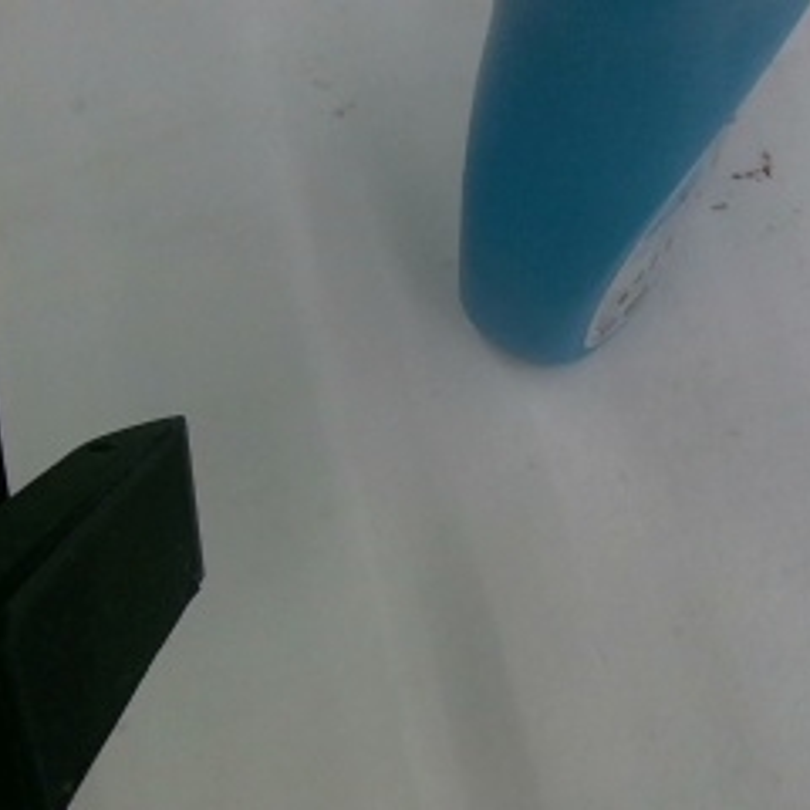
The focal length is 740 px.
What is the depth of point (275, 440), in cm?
21.1
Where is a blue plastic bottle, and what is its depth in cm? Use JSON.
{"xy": [615, 79], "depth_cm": 11.4}
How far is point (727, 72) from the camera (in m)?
0.113
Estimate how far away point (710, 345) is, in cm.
21.6
